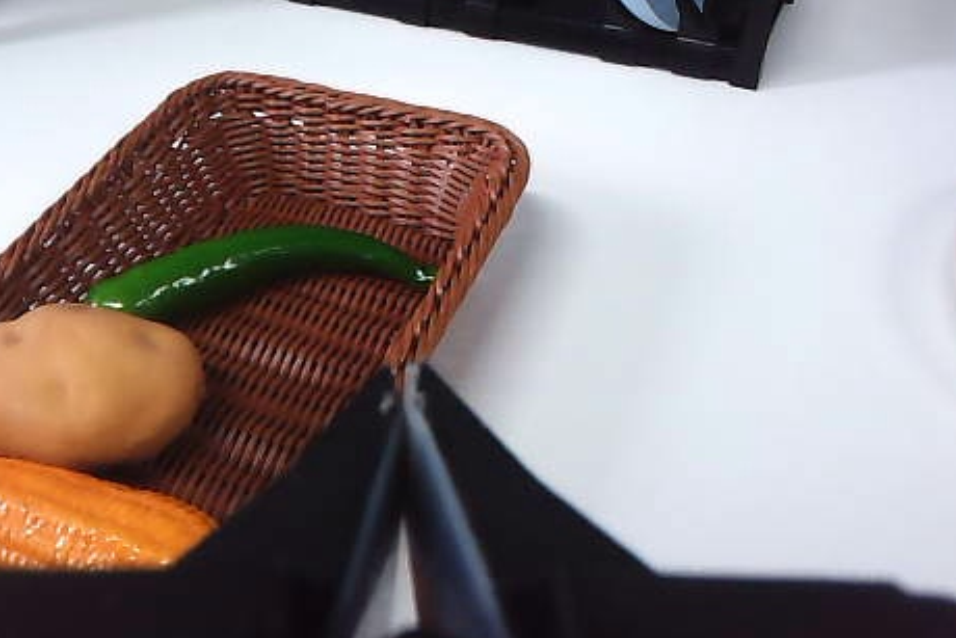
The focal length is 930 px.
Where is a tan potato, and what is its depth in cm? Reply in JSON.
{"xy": [71, 387], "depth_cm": 34.0}
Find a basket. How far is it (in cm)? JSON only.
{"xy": [244, 150], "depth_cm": 50.2}
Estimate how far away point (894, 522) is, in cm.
35.4
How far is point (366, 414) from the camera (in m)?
0.112
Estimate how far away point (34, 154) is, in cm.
57.3
